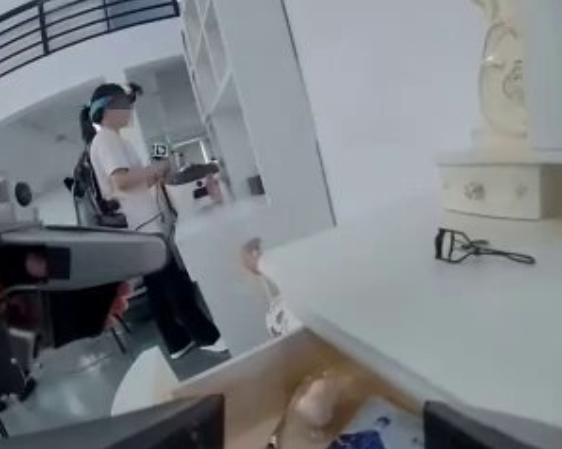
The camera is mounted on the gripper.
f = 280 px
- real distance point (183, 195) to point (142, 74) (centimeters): 174.6
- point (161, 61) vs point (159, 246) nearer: point (159, 246)
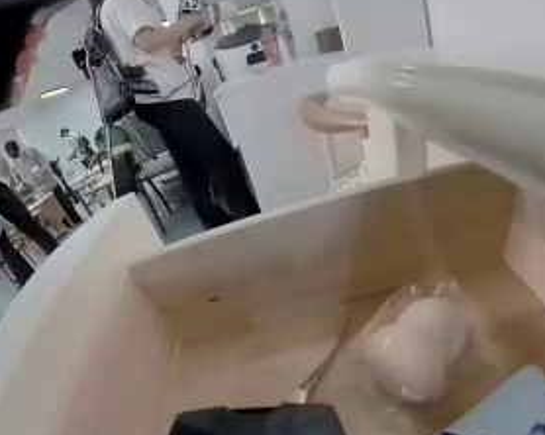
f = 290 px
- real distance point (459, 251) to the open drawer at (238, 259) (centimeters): 14.3
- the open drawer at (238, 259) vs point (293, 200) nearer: open drawer at (238, 259)
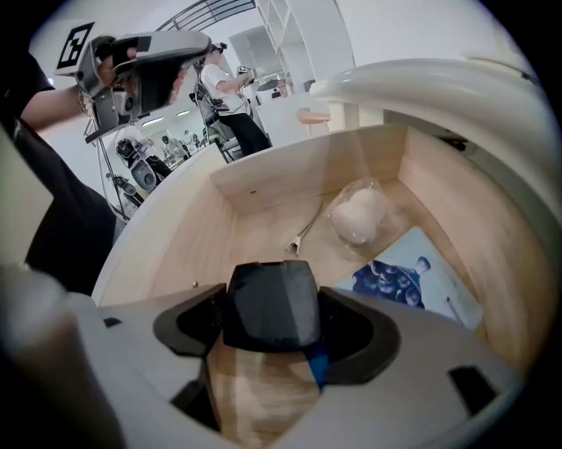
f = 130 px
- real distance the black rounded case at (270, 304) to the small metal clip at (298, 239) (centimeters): 7.1
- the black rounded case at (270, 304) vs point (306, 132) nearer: black rounded case at (270, 304)
